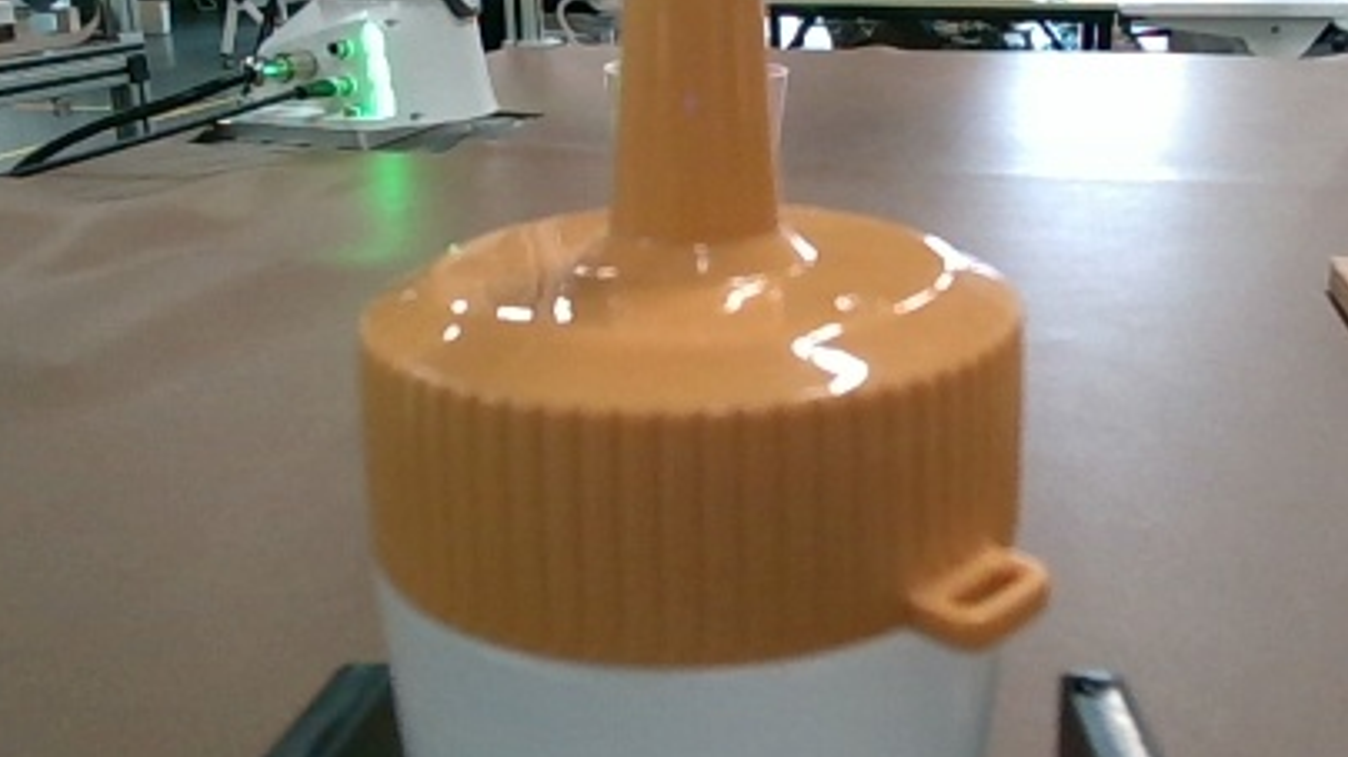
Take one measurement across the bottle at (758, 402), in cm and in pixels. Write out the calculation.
True size ≈ 4.7 cm
Edges: (368, 440), (1019, 378)
Size in the image = √((1019 − 368)² + (440 − 378)²) = 654 px
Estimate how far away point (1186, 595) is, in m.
0.362
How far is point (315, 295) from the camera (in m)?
0.629
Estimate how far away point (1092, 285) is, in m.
0.660
